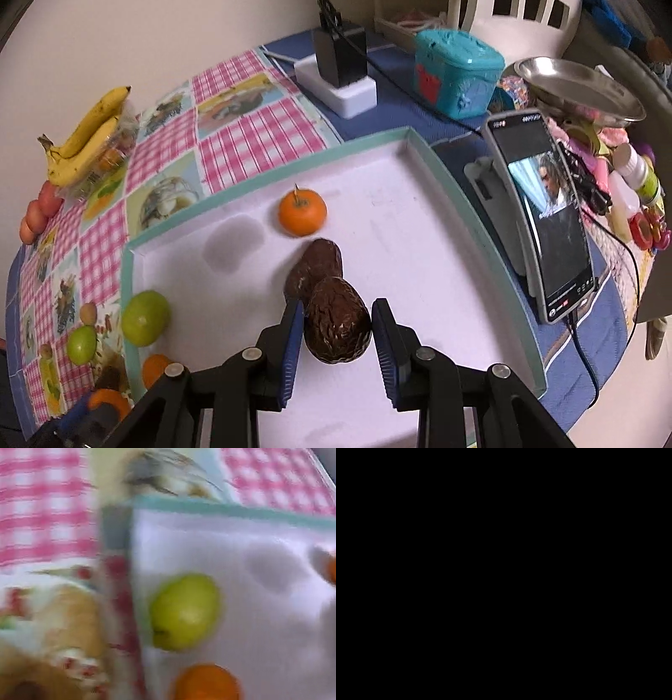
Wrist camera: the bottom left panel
Q1. how wide the green apple seen at (185, 610) is?
[A] 4 centimetres [B] 7 centimetres [C] 12 centimetres [D] 21 centimetres
A1. A

Q2. what depth is the green apple seen at (185, 610) at
[A] 17 centimetres [B] 36 centimetres [C] 75 centimetres
A2. A

